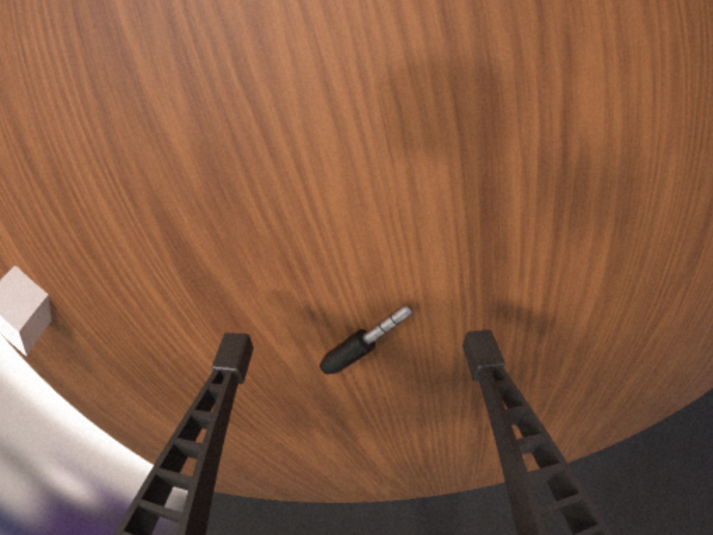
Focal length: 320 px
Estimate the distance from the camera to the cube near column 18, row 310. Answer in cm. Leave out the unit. 13.9
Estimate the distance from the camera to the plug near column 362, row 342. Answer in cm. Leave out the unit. 15.5
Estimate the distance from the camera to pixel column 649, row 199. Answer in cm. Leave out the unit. 11.2
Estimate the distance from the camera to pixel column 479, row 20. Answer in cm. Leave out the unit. 7.7
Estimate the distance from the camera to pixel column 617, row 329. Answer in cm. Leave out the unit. 17.0
